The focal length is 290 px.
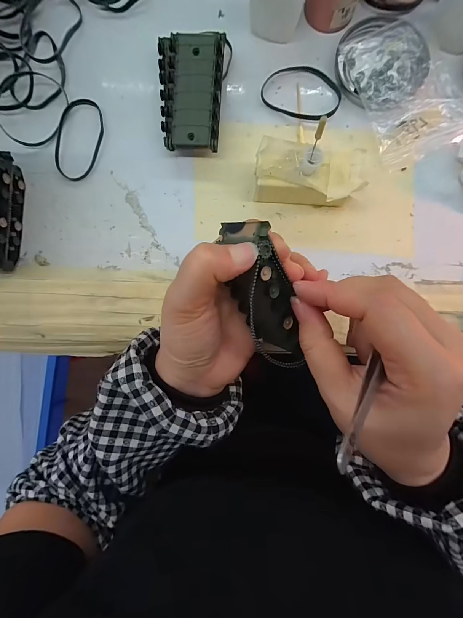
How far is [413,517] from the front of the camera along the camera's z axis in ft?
0.541

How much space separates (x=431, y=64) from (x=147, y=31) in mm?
252

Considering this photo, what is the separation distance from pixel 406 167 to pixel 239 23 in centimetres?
19.9

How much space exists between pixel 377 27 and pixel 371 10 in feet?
0.084

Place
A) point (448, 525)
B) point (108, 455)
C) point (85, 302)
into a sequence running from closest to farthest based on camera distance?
point (448, 525) < point (108, 455) < point (85, 302)

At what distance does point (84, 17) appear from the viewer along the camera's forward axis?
266 millimetres

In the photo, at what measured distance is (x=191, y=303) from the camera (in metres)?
0.146

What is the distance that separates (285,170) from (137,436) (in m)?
0.225

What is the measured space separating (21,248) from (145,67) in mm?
198

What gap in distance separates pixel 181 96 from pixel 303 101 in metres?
0.110

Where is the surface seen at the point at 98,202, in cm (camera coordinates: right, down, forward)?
(-12.0, -9.6, 26.1)

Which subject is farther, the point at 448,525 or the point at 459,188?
the point at 459,188

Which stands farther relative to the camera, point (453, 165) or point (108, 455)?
point (453, 165)

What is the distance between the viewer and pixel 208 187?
259mm

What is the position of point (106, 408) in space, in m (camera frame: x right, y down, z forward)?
(-0.082, 0.065, 0.189)

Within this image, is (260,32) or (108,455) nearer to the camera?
(108,455)

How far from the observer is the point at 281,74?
0.261m

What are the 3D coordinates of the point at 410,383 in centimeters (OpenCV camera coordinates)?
(7.8, 3.3, 12.6)

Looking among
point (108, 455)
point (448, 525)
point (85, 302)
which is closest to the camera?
point (448, 525)

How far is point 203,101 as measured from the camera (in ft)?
0.773

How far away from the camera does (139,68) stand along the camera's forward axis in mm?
262

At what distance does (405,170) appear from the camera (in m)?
0.257

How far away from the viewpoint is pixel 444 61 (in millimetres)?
251
